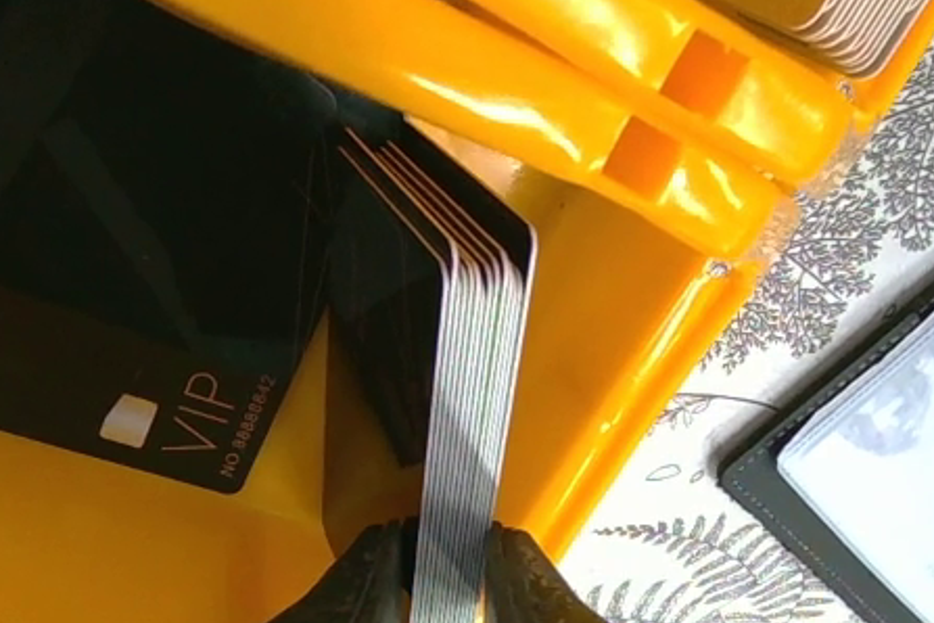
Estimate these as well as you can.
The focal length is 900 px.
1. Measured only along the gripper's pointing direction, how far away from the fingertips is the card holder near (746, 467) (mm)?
about 51 millimeters
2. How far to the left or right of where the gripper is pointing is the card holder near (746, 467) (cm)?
right 7.1 centimeters
